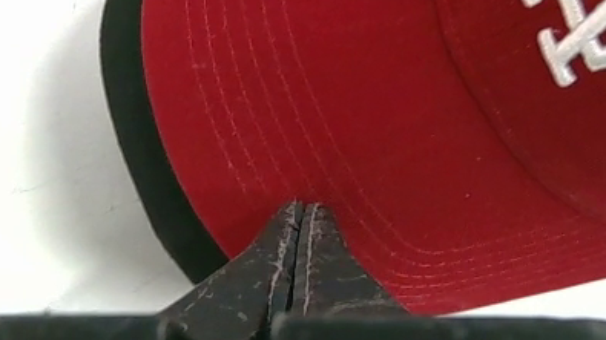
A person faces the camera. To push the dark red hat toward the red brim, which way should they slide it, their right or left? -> Right.
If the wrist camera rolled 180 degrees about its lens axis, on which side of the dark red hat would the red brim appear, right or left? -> Right.
